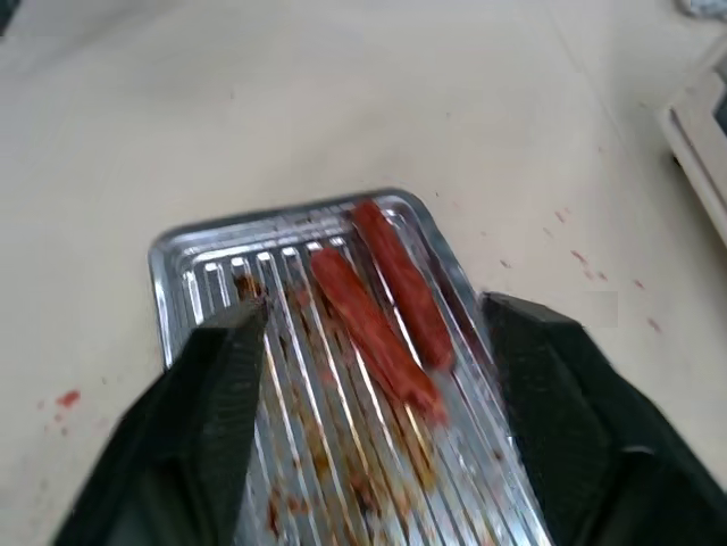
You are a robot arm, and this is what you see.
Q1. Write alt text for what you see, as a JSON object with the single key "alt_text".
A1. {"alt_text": "Two reddish sausages on a stained, ridged silver tray, seen between dark gripper fingers above a pale surface with red specks."}

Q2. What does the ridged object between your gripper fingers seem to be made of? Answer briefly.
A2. Shiny metal, perhaps foil

Q3. What's the z-distance of the point at (670, 350) from the camera (centimetres)? Tell me briefly.
A3. Measured from the camera, the point at (670, 350) is 21.3cm away.

Q4. Tell me the distance from the camera to the point at (328, 441). In centimetres, please. Tell me briefly.
A4. The point at (328, 441) appears at a camera distance of 17.1cm.

Q5. From the camera's point of view, is the sausages at (370, 324) more than 46cm away? True or false?
A5. False

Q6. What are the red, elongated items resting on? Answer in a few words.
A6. A ridged, silvery tray

